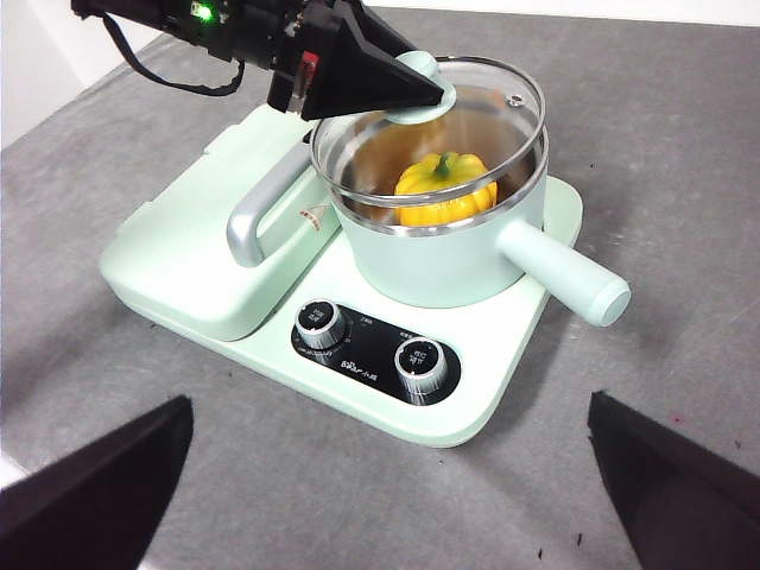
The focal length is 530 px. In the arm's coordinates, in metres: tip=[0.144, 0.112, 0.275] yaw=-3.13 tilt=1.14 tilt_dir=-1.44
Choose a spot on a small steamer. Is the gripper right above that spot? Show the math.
Small steamer: pixel (444, 254)
Spot straight below the gripper: below the picture
Error right in the picture ≈ 0.002 m
Error up in the picture ≈ 0.190 m
Picture right, in the arm's axes = (cos(yaw), sin(yaw)) = (cos(-3.13), sin(-3.13)) = (-1.000, -0.012)
Picture up, in the arm's axes = (-sin(yaw), cos(yaw)) = (0.012, -1.000)
Move = error right * picture right + error up * picture up = 0.002 * (-1.000, -0.012) + 0.190 * (0.012, -1.000) = (0.000, -0.190) m
Target = tip + move = (0.144, 0.112) + (0.000, -0.190) = (0.144, -0.078) m
Length of the move = sqrt(0.000^2 + (-0.190)^2) = 0.190 m
Lined up (within 0.02 m)? 0.190 >= 0.02, so no
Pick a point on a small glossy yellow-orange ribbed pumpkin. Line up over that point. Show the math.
Small glossy yellow-orange ribbed pumpkin: pixel (473, 206)
Spot straight below the gripper: below the picture
Error right in the picture ≈ 0.025 m
Error up in the picture ≈ 0.206 m
Picture right, in the arm's axes = (cos(yaw), sin(yaw)) = (cos(-3.13), sin(-3.13)) = (-1.000, -0.012)
Picture up, in the arm's axes = (-sin(yaw), cos(yaw)) = (0.012, -1.000)
Move = error right * picture right + error up * picture up = 0.025 * (-1.000, -0.012) + 0.206 * (0.012, -1.000) = (-0.023, -0.206) m
Target = tip + move = (0.144, 0.112) + (-0.023, -0.206) = (0.121, -0.094) m
Length of the move = sqrt((-0.023)^2 + (-0.206)^2) = 0.207 m
Lined up already (within 0.02 m)? 0.207 >= 0.02, so no
